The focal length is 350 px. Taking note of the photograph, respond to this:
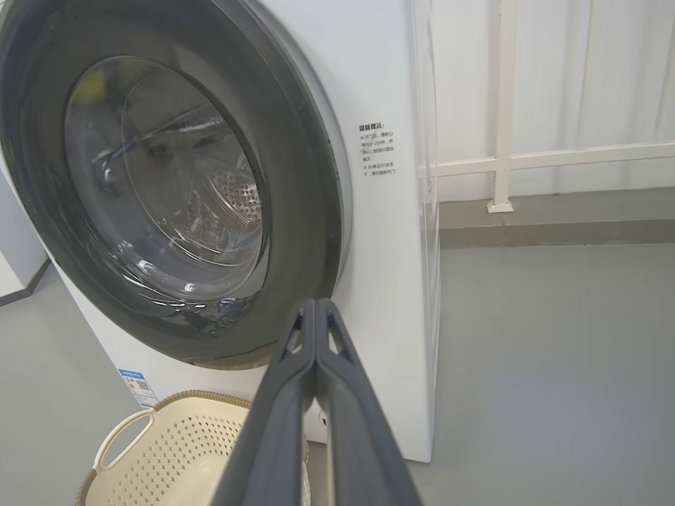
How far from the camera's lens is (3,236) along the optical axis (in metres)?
1.280

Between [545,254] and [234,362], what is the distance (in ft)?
2.926

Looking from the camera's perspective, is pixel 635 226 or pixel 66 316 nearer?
pixel 635 226

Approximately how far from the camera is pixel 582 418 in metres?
0.542

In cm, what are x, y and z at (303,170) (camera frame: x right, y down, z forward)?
(-2.8, -6.8, 28.4)

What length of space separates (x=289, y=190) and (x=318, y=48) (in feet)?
0.385

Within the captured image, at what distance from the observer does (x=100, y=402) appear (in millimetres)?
709

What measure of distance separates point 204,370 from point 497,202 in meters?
0.903

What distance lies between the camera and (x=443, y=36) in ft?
3.032

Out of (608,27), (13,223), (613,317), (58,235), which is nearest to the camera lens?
(58,235)

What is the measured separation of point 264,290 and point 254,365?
4.30 inches

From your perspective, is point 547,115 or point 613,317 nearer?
point 613,317

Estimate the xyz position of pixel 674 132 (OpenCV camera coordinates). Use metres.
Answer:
(0.873, -0.313, 0.943)

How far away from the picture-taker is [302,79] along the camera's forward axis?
0.261 meters

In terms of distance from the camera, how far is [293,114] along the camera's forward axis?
0.854ft

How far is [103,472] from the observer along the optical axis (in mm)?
424

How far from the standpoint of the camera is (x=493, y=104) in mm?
969

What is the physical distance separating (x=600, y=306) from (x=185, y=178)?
32.97 inches

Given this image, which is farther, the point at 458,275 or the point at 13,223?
the point at 13,223

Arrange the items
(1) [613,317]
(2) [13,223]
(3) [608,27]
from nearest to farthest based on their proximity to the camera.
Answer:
(1) [613,317], (3) [608,27], (2) [13,223]

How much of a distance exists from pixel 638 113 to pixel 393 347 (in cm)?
101.6

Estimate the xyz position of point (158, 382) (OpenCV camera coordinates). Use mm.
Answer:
(-317, 231, 584)

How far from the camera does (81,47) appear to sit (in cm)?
31.2
